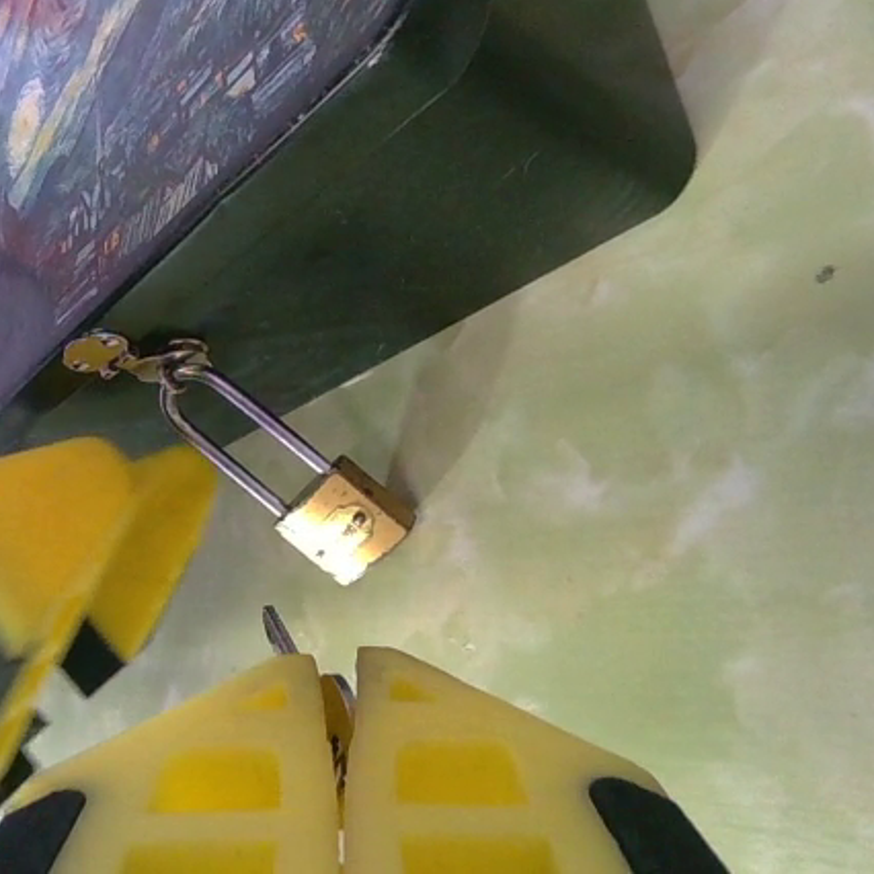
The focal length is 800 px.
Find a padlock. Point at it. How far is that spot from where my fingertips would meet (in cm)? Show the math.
Where the fingertips would meet: at (336, 696), depth ≈ 9.3 cm
Padlock: at (345, 520), depth ≈ 20.3 cm
Forward = object depth - fingertip depth = 20.3 - 9.3 = 11.0 cm
Right of the fingertips ≈ 0.4 cm
Down from the fingertips ≈ -0.2 cm
Distance = sqrt(forward^2 + right^2 + down^2) = sqrt(11.0^2 + 0.4^2 + (-0.2)^2) = 11.0 cm
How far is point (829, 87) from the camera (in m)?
0.148
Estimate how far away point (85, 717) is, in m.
0.338
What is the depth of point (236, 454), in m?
0.282
